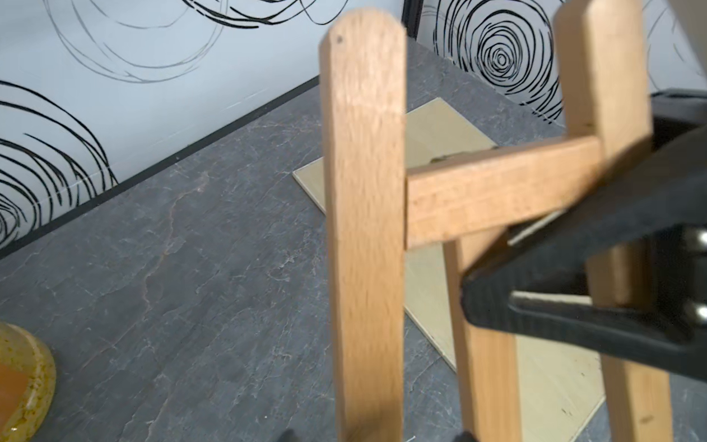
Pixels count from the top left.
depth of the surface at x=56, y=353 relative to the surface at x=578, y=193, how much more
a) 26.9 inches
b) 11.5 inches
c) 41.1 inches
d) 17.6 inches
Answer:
b
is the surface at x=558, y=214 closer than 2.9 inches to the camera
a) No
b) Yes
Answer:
a
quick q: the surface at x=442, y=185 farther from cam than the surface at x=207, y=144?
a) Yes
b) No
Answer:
b
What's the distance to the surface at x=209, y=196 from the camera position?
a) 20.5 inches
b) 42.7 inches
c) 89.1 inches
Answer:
a
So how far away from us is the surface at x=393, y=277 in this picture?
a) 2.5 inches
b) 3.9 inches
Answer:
b
